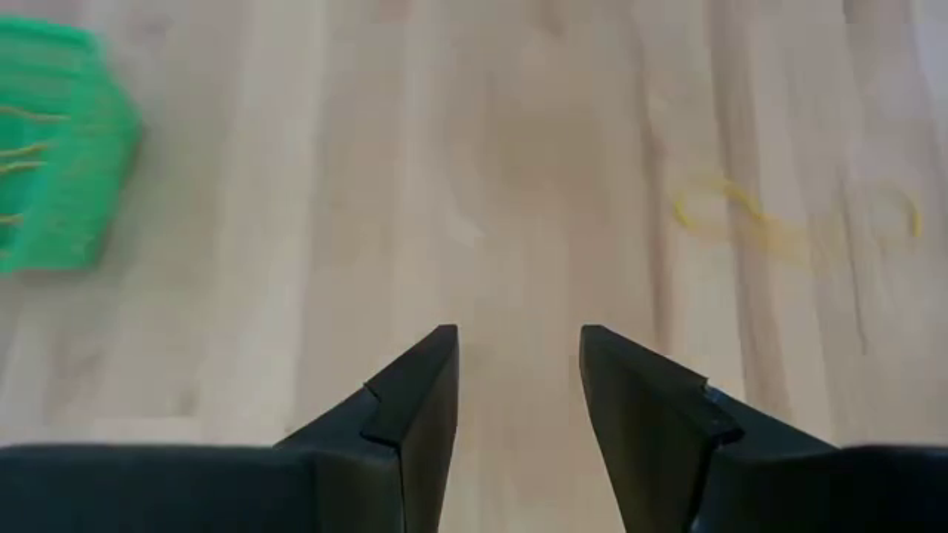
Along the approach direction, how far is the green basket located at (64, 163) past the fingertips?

11.1 cm or so.

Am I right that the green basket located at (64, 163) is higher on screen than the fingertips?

Yes.

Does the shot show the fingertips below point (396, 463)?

No.

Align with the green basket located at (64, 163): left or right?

Pretty sure it's left.

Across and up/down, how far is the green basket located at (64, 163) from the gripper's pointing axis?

You'd move 18.9 cm to the left and 2.9 cm up.

